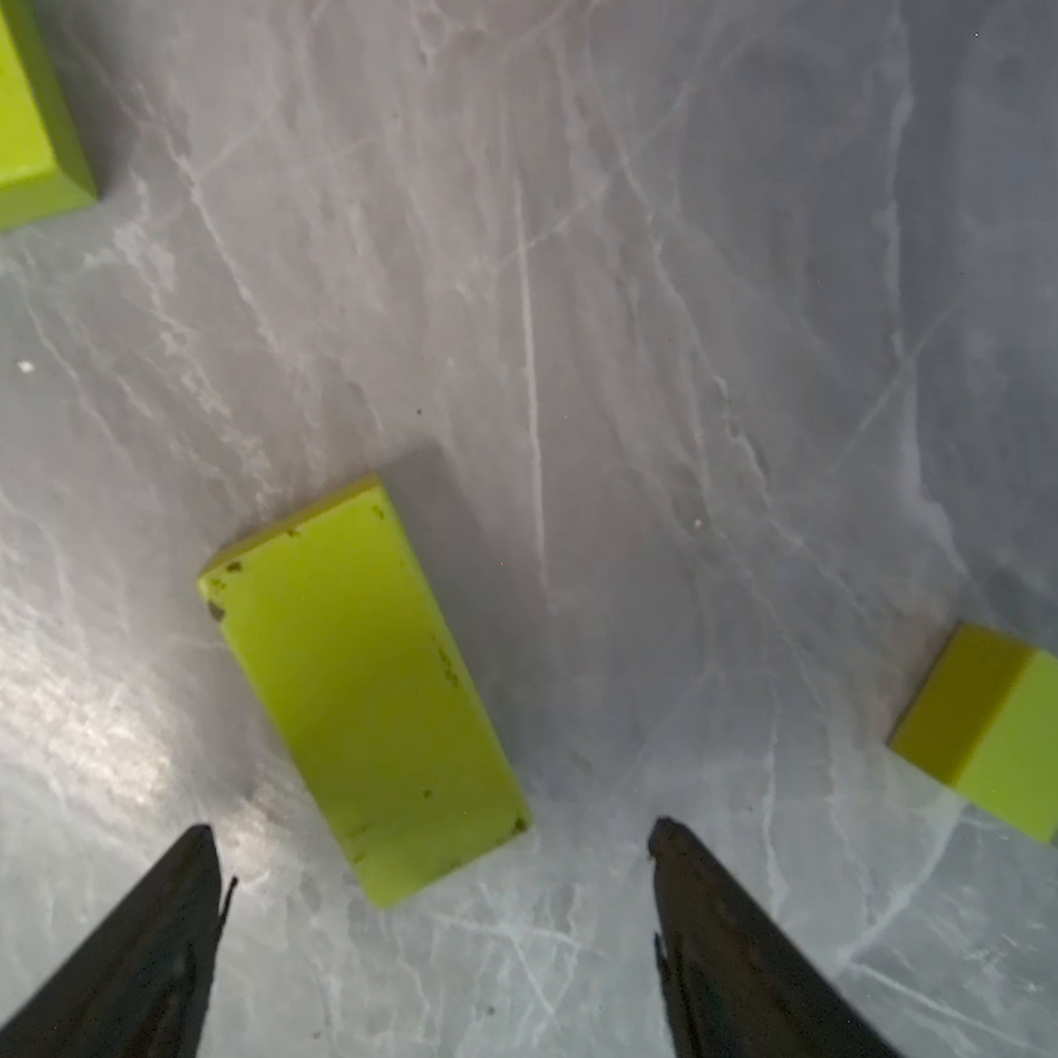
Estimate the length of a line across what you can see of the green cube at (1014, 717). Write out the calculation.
True size: about 3.0 cm
Endpoints: (964, 797), (1054, 656)
Apparent size = sqrt((1054 - 964)^2 + (797 - 656)^2) = 167 px
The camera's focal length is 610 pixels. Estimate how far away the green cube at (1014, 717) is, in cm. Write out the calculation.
Distance = focal length * true size / apparent size = 610 * 3.0 / 167 = 11.0 cm
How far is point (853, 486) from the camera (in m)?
0.120
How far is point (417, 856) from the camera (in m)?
0.101
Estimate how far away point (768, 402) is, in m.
0.114
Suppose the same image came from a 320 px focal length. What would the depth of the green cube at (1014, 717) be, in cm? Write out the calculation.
Distance = focal length * true size / apparent size = 320 * 3.0 / 167 = 5.7 cm
